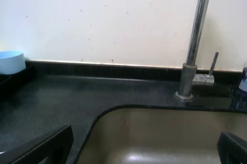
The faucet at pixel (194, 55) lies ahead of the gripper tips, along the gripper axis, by 10 inches.
